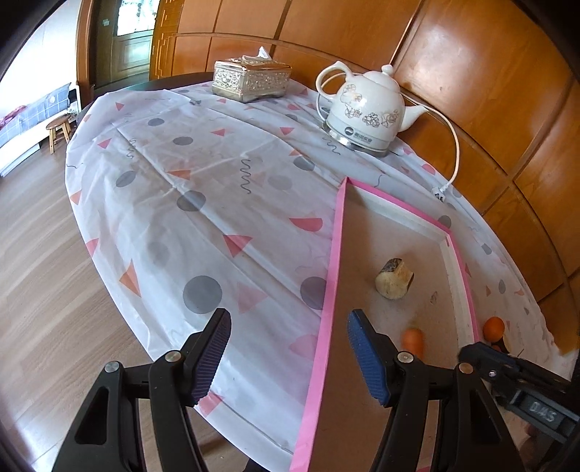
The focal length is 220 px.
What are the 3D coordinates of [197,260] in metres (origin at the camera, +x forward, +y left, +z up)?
(0.169, 0.073, -0.006)

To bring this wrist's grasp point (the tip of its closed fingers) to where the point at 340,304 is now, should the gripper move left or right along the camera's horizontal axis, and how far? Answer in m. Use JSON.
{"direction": "right", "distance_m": 0.044}

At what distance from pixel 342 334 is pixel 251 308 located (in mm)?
73

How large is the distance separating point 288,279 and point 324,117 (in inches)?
16.42

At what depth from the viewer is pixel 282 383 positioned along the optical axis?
0.135 m

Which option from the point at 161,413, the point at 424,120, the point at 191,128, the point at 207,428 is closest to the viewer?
the point at 161,413

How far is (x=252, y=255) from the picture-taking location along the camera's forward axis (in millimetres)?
187

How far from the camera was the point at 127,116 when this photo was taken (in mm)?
280

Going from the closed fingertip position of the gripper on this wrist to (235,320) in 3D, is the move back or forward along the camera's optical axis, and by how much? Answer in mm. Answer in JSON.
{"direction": "forward", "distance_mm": 21}

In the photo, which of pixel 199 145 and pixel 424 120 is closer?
pixel 199 145

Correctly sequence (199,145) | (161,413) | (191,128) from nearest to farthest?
1. (161,413)
2. (199,145)
3. (191,128)

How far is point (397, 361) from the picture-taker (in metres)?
0.069

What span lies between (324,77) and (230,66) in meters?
0.243

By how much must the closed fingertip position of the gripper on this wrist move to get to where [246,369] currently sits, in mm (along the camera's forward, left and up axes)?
(5, 28, -44)

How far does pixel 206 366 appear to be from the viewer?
7.6 cm

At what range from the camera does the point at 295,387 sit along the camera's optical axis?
0.443 feet

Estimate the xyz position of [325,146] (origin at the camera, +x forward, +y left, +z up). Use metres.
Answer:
(0.344, -0.064, 0.180)

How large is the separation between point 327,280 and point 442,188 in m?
0.353

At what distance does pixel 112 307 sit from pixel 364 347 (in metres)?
0.206

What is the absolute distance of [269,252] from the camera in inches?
7.59

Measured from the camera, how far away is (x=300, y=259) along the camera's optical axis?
19.8 cm

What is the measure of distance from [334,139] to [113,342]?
46.2 centimetres

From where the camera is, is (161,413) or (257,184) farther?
(257,184)

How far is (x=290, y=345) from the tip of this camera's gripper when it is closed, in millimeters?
38

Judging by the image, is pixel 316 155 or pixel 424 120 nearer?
pixel 316 155

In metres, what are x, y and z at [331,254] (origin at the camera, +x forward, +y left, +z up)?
(0.192, -0.038, -0.001)

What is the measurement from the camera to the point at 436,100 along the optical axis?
0.327 m
